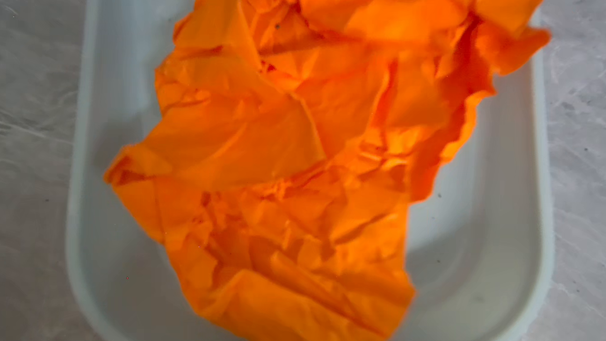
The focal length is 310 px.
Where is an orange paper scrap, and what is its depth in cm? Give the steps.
Pixel: (323, 77)
Endpoints: (179, 21), (447, 161)
Span in pixels = sqrt((447 - 179)^2 + (161 - 21)^2) = 302 px
Real span ≈ 7.9 cm
Distance from the camera = focal length * real span / span in pixels = 310 * 7.9 / 302 = 8.1 cm
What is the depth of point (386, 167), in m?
0.08
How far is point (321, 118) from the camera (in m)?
0.07
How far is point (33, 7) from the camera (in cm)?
14.2
